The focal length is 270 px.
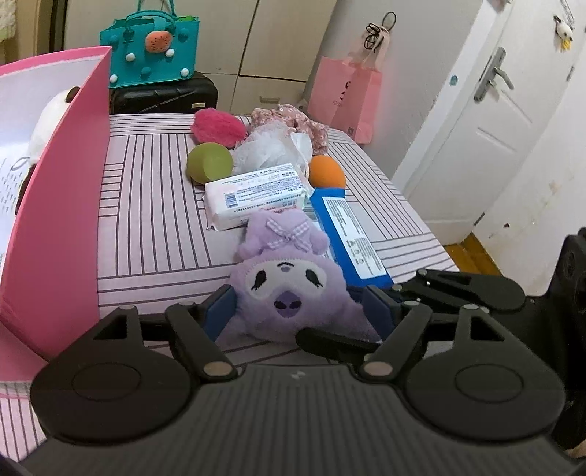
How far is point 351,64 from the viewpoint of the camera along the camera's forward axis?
33.58 inches

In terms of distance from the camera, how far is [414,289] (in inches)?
6.75

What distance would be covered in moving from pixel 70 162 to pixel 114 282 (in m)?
0.085

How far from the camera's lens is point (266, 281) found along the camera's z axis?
145mm

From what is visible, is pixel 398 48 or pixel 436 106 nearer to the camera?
pixel 436 106

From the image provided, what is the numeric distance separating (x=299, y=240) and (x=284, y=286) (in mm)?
34

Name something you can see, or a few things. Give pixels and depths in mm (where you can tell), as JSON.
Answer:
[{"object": "white tissue pack", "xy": [253, 194], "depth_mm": 218}, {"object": "purple plush toy", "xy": [282, 289], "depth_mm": 142}, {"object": "pink box", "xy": [62, 220], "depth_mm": 101}, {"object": "pink fluffy ball", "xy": [220, 126], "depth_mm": 279}, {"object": "white plush", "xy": [48, 121]}, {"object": "green ball", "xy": [209, 163], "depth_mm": 227}]

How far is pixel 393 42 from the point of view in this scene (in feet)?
2.384

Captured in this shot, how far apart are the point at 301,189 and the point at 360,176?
0.535ft

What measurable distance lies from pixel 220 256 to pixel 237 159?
0.336ft

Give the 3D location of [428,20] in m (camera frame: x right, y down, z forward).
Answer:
(0.407, -0.633, 0.589)

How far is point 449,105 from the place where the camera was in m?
0.675

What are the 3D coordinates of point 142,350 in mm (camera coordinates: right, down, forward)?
(-41, 33, 59)

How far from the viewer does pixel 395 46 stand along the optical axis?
2.379 feet

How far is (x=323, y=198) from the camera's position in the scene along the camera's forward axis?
0.263 metres

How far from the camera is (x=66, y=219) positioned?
0.354ft

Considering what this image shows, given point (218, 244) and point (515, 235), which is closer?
point (218, 244)

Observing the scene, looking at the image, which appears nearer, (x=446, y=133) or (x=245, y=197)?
(x=245, y=197)
